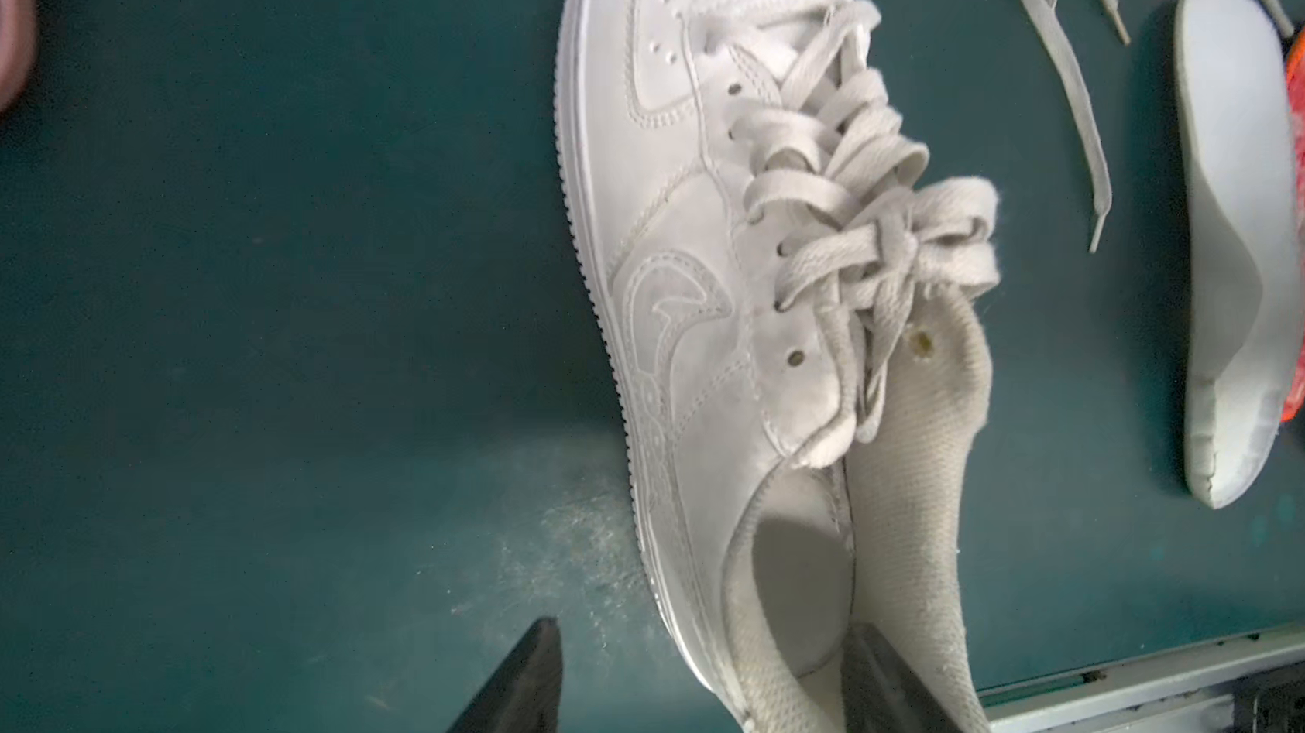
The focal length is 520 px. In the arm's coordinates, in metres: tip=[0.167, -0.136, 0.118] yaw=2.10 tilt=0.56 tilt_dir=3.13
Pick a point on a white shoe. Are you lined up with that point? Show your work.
White shoe: at (692, 234)
Where the gripper would land: (657, 574)
Offset right in the image ≈ 0.011 m
Offset up in the image ≈ 0.085 m
Image right, in the arm's axes = (cos(yaw), sin(yaw)) = (cos(2.10), sin(2.10)) = (-0.505, 0.863)
Image up, in the arm's axes = (-sin(yaw), cos(yaw)) = (-0.863, -0.505)
Move = offset right × image right + offset up × image up = 0.011 × (-0.505, 0.863) + 0.085 × (-0.863, -0.505) = (-0.079, -0.033) m
Goal = tip + move = (0.167, -0.136) + (-0.079, -0.033) = (0.088, -0.169) m
Length of the move = √((-0.079)² + (-0.033)²) = 0.086 m
Lined up (within 0.02 m)? 0.086 ≥ 0.02, so no
